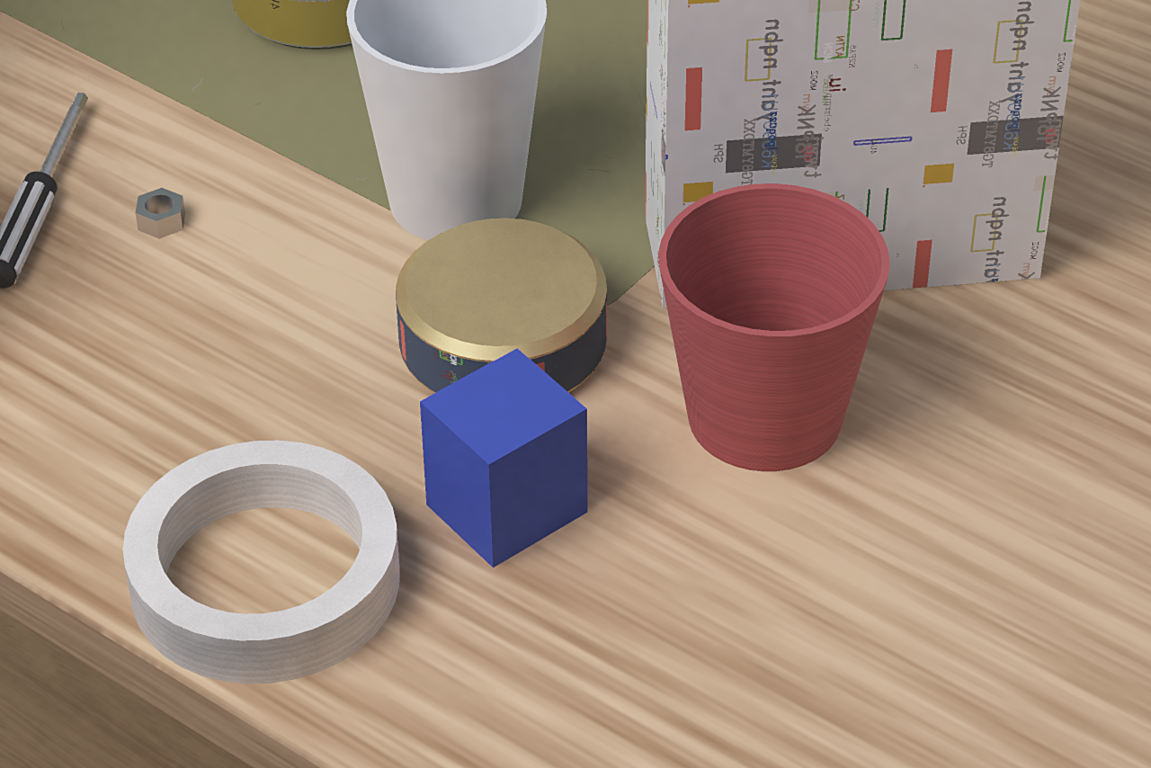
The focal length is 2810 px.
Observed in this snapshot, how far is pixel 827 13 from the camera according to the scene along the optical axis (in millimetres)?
1068

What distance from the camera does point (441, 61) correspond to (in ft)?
3.946

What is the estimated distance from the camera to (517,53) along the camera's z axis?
1.125 meters

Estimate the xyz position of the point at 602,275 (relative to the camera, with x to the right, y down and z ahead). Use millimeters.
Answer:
(11, -44, 1132)

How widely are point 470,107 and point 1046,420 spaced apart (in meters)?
0.263

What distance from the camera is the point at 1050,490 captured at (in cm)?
108.9

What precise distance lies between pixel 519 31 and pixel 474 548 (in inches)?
9.34

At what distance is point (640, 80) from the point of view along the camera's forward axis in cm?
127.6

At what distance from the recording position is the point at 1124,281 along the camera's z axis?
117.6 centimetres

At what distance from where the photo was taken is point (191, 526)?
3.517ft

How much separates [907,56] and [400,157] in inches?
8.59

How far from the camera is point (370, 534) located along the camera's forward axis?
104.2 centimetres

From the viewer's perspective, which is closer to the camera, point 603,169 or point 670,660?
point 670,660

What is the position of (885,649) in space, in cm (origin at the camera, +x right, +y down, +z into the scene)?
(11.4, 9.8, 103.1)

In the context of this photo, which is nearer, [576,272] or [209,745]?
[576,272]

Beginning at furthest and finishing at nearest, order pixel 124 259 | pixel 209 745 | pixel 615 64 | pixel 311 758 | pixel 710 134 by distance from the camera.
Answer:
1. pixel 209 745
2. pixel 615 64
3. pixel 124 259
4. pixel 710 134
5. pixel 311 758

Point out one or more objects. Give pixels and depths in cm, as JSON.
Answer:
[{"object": "cup", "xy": [771, 285], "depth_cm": 111.5}]

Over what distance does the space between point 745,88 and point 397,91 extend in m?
0.144
